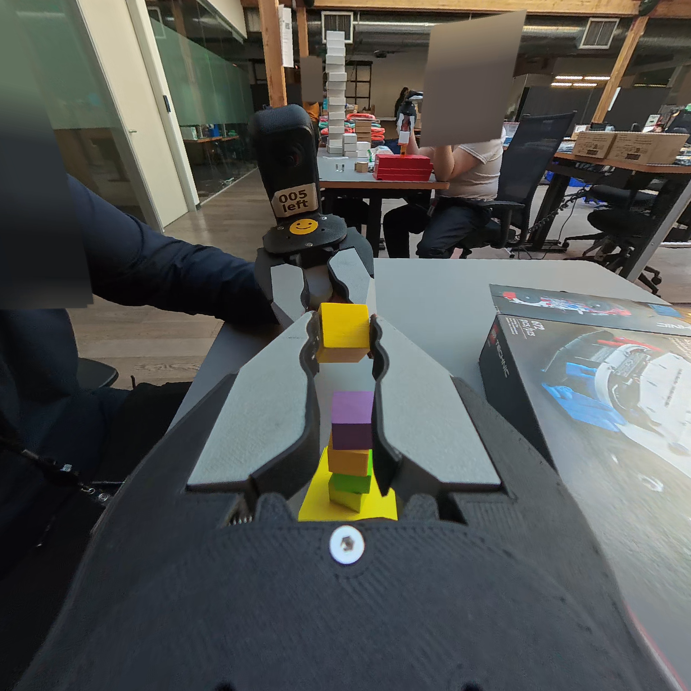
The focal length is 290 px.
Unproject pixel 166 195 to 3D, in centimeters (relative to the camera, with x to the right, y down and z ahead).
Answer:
(-209.9, -175.7, 340.6)

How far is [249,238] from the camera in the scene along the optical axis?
9.964 feet

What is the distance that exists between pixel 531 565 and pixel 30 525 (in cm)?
47.5

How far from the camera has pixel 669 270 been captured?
8.180 feet

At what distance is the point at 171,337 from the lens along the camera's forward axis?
165.3 centimetres

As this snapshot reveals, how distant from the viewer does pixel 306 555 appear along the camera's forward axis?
49 millimetres

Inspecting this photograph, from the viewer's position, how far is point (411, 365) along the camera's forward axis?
0.325ft

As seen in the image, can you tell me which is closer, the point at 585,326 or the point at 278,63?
the point at 585,326

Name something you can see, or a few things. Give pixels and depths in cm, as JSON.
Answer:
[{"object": "yellow cube", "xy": [343, 325], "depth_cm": 14.4}]

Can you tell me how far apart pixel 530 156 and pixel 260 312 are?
198.2cm

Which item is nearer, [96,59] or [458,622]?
[458,622]

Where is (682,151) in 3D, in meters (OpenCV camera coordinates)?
(1.816, -1.045, 1.564)

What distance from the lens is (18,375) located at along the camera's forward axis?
30.6 centimetres

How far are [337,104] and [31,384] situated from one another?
324.4 cm

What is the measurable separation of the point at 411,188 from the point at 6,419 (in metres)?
1.658

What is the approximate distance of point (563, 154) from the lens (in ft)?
6.693

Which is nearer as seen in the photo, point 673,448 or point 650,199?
point 673,448

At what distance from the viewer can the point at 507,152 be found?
5.928 feet
